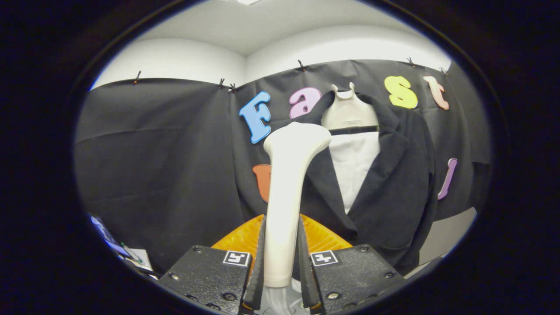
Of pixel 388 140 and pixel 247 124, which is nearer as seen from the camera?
pixel 388 140

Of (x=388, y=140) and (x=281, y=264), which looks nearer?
(x=281, y=264)

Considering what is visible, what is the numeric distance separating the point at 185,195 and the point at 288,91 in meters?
0.97

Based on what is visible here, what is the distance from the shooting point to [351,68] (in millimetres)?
610

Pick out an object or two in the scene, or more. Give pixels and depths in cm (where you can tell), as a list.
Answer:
- white panel [353, 166]: 26.6 cm
- black cloth wall [153, 153]
- garment steamer [286, 192]
- white mannequin form [350, 116]: 27.8 cm
- black jacket [394, 175]: 21.3 cm
- clear hose [275, 302]

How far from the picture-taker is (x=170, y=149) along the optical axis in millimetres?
581

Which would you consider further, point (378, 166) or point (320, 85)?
point (320, 85)

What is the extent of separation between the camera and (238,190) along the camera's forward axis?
0.91 meters

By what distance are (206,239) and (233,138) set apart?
0.81m

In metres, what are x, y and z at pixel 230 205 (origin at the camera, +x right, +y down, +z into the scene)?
(-0.360, 0.359, 0.849)

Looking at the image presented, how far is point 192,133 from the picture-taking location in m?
0.70

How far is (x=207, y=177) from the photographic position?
0.76 m

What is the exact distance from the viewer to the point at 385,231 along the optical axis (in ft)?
0.68

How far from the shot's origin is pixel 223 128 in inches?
34.95

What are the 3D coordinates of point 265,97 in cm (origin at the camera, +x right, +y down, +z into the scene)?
(-12.6, -47.8, 86.0)

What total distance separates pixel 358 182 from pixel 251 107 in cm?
88.3

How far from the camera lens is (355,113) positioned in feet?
0.89

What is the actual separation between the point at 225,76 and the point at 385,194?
1.89 m
